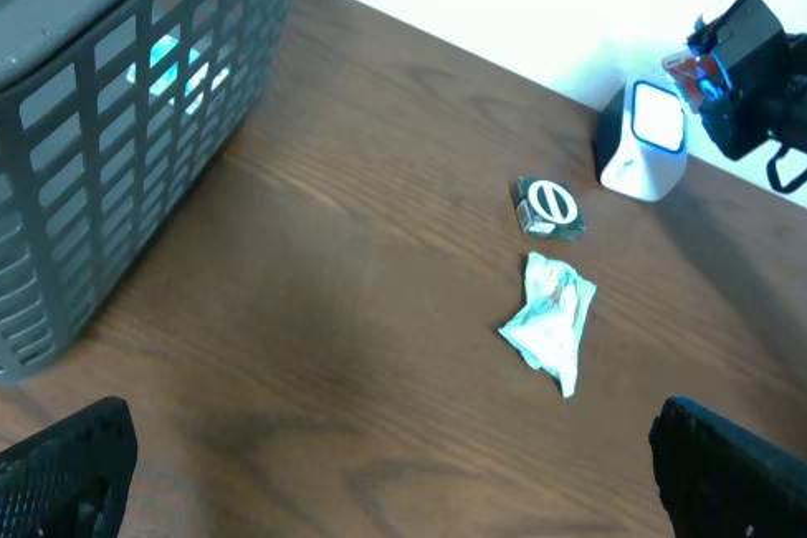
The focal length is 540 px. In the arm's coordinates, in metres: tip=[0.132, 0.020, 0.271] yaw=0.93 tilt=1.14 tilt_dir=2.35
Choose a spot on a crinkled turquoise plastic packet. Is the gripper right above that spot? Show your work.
Crinkled turquoise plastic packet: at (541, 331)
Going straight down, the gripper lands: below the picture
Gap right in the picture ≈ 0.217 m
Gap up in the picture ≈ 0.181 m
Picture right, in the arm's axes = (cos(yaw), sin(yaw)) = (cos(0.93), sin(0.93)) = (0.598, 0.802)
Picture up, in the arm's axes = (-sin(yaw), cos(yaw)) = (-0.802, 0.598)
Move = gap right * picture right + gap up * picture up = 0.217 * (0.598, 0.802) + 0.181 * (-0.802, 0.598) = (-0.015, 0.282) m
Goal = tip + move = (0.132, 0.020) + (-0.015, 0.282) = (0.117, 0.302) m
Distance to move = sqrt((-0.015)^2 + 0.282^2) = 0.282 m
Lined up (within 0.02 m)? 0.282 >= 0.02, so no
